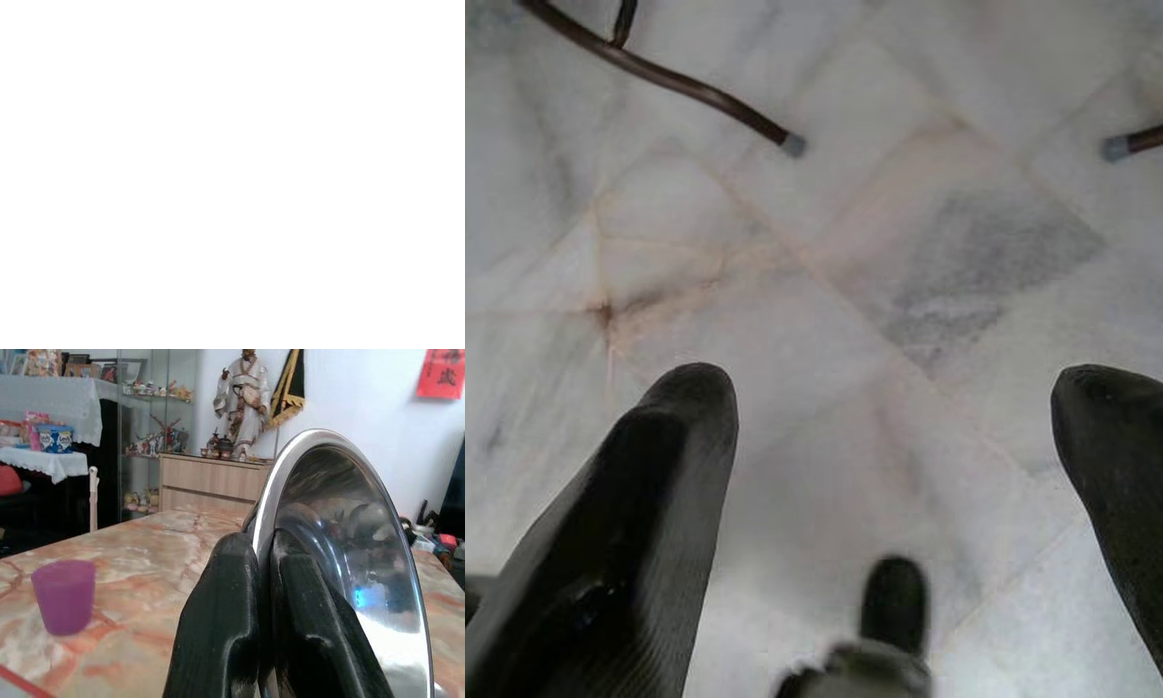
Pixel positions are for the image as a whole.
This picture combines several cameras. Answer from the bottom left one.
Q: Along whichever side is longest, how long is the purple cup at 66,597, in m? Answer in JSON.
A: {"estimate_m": 0.097}
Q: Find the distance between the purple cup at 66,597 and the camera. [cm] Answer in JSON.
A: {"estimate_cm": 35.4}
